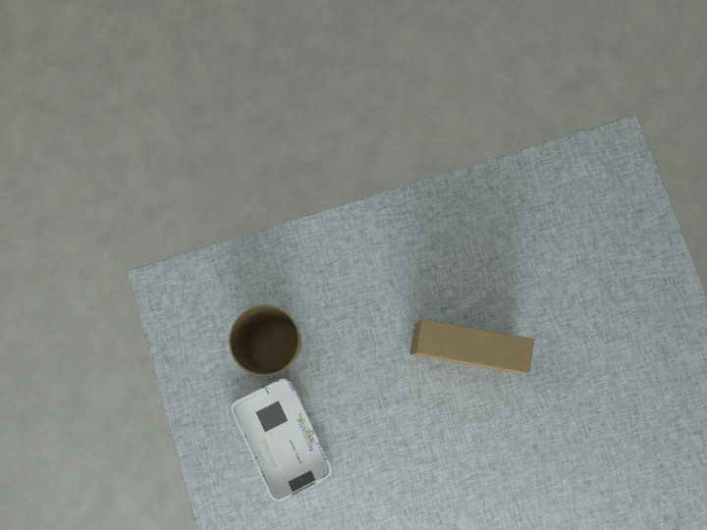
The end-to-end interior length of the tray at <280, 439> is 15.5 centimetres.
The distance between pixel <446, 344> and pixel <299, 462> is 29.5 centimetres.
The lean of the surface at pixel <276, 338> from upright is 90 degrees.
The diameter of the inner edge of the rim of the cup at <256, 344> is 9.1 centimetres.
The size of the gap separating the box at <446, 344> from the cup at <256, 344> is 15.9 centimetres.
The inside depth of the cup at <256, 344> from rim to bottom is 12.1 centimetres.
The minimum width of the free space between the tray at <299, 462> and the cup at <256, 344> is 1.3 centimetres.
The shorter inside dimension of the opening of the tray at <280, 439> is 9.3 centimetres.
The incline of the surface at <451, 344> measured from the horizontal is 0 degrees.
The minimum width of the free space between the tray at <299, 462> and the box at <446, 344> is 17.9 centimetres.
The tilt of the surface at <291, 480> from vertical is 90 degrees.
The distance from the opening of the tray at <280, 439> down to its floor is 1.8 centimetres.
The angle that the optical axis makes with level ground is 82 degrees.
